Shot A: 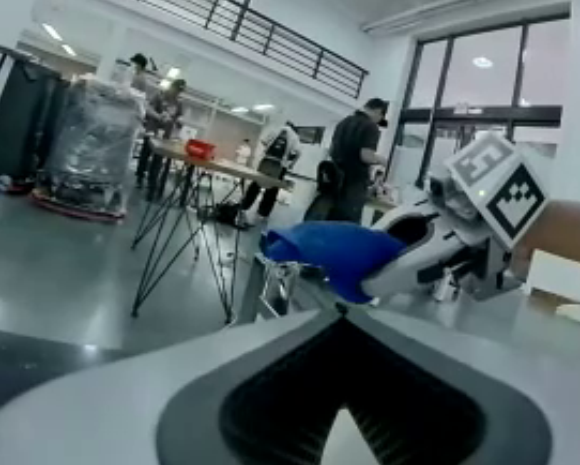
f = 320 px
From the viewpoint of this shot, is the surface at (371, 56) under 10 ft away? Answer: no
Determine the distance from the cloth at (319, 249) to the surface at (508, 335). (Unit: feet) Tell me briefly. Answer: Roughly 9.1 ft.
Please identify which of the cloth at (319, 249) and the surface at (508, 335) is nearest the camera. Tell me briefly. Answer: Going with the cloth at (319, 249).
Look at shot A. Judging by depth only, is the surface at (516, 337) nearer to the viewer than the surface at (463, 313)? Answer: yes
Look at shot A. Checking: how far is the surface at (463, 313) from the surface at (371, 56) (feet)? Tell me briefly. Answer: That's roughly 21.5 ft.
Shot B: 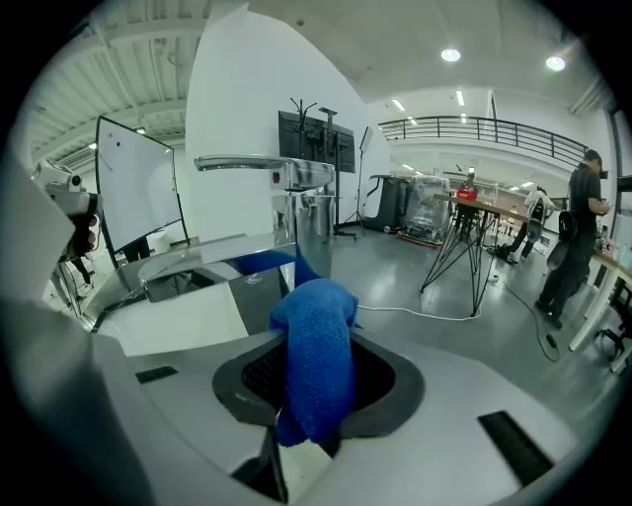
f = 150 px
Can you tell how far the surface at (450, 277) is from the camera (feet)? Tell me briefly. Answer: The depth is 4.1 ft.
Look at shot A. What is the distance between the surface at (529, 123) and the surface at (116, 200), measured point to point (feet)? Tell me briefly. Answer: Straight line: 18.2 ft.
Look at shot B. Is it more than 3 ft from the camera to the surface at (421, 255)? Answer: yes
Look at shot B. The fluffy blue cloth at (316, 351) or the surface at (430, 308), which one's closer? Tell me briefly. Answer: Should be the fluffy blue cloth at (316, 351).
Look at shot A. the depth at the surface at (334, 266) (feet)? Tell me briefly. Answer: Close to 0.9 ft.
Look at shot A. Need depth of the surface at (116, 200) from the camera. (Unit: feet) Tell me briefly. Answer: It's roughly 8.3 ft from the lens.
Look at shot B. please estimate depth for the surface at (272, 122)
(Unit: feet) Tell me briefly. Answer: Roughly 4.4 ft from the viewpoint.
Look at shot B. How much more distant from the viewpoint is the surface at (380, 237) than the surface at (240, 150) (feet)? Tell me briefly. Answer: 3.5 ft more distance.
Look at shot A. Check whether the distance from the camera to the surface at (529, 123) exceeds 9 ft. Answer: yes
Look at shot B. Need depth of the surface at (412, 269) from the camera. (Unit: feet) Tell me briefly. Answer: Somewhere near 4.6 ft.
